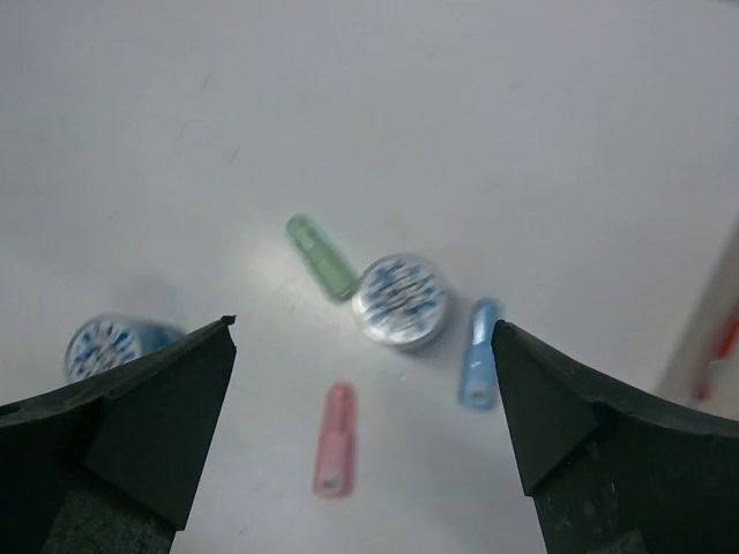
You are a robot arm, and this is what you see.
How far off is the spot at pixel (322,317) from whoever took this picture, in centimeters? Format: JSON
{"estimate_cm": 37.7}
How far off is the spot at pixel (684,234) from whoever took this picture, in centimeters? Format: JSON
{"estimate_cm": 34.8}
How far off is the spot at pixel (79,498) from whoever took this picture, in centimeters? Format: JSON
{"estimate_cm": 7.4}
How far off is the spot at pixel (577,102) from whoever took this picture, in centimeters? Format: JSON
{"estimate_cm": 38.1}
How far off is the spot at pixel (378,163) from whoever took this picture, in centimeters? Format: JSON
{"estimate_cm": 39.6}
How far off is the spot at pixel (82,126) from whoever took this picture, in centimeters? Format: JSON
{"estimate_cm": 45.0}
